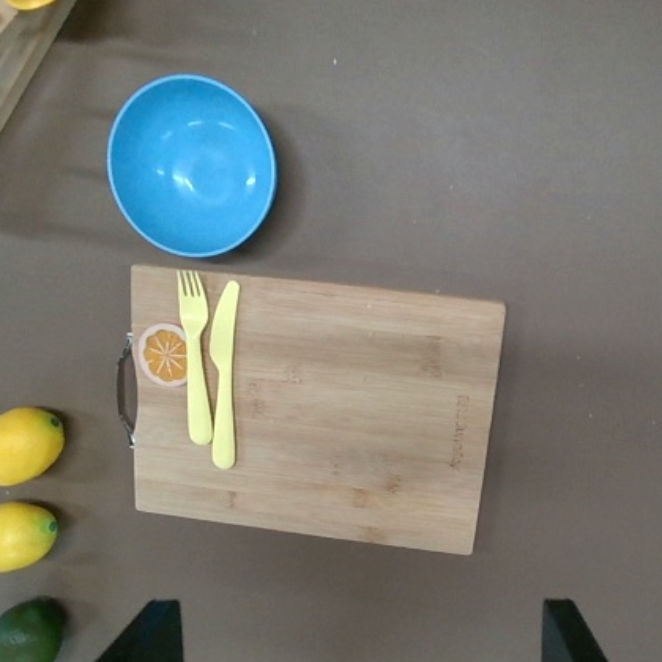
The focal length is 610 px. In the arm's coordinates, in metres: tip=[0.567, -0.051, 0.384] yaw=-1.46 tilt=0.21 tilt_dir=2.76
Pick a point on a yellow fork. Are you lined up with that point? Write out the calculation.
Yellow fork: at (194, 355)
Going straight down, the gripper lands at: (433, 335)
Gap right in the picture ≈ -0.211 m
Gap up in the picture ≈ -0.015 m
Picture right, in the arm's axes = (cos(yaw), sin(yaw)) = (cos(-1.46), sin(-1.46)) = (0.111, -0.994)
Picture up, in the arm's axes = (-sin(yaw), cos(yaw)) = (0.994, 0.111)
Move = gap right × picture right + gap up × picture up = -0.211 × (0.111, -0.994) + (-0.015) × (0.994, 0.111) = (-0.038, 0.208) m
Target = tip + move = (0.567, -0.051) + (-0.038, 0.208) = (0.529, 0.157) m
Length of the move = √((-0.038)² + 0.208²) = 0.211 m
Lined up (within 0.02 m)? 0.211 ≥ 0.02, so no
